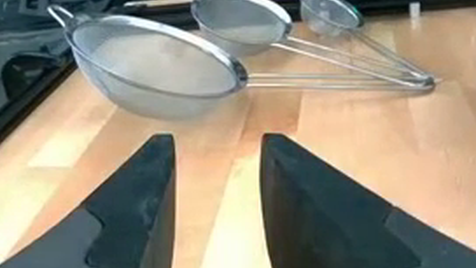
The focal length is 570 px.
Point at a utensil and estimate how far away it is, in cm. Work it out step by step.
Location: (245, 21)
Opposite edges: (192, 10), (432, 80)
Span in pixels = √((432 − 192)² + (80 − 10)²) = 250 px
True span ≈ 27.6 cm
Depth = focal length × true span / span in pixels = 570 × 27.6 / 250 = 62.9 cm
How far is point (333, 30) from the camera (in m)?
0.66
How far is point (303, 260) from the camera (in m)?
0.08
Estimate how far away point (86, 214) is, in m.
0.07
